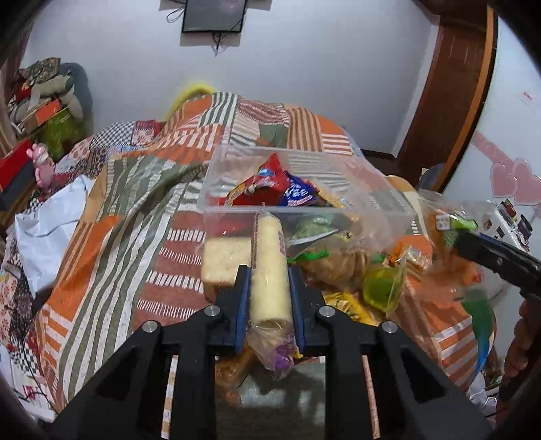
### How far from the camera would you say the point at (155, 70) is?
About 994 millimetres

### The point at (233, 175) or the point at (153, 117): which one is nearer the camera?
The point at (233, 175)

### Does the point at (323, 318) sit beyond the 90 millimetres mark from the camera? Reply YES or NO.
NO

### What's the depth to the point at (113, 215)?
About 236 millimetres

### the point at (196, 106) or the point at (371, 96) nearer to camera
The point at (196, 106)

